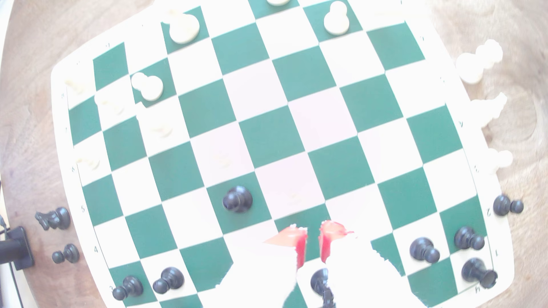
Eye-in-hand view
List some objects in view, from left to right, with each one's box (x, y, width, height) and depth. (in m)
1. black chess piece: [35, 207, 36, 23], 0.244 m
2. green and white chessboard: [52, 0, 462, 308], 0.250 m
3. black chess piece: [52, 244, 27, 20], 0.244 m
4. white chess piece: [75, 153, 25, 17], 0.249 m
5. white chess piece: [94, 90, 30, 25], 0.230 m
6. black chess piece: [112, 275, 31, 26], 0.235 m
7. white chess piece: [131, 72, 33, 30], 0.249 m
8. white chess piece: [135, 102, 37, 35], 0.219 m
9. black chess piece: [153, 267, 31, 27], 0.234 m
10. white chess piece: [163, 4, 37, 40], 0.247 m
11. black chess piece: [222, 186, 31, 27], 0.218 m
12. white chess piece: [324, 1, 25, 34], 0.246 m
13. black chess piece: [410, 237, 30, 26], 0.222 m
14. black chess piece: [454, 226, 31, 24], 0.221 m
15. white chess piece: [455, 39, 48, 45], 0.233 m
16. black chess piece: [462, 258, 36, 31], 0.213 m
17. white chess piece: [468, 92, 40, 36], 0.221 m
18. white chess piece: [479, 148, 34, 27], 0.228 m

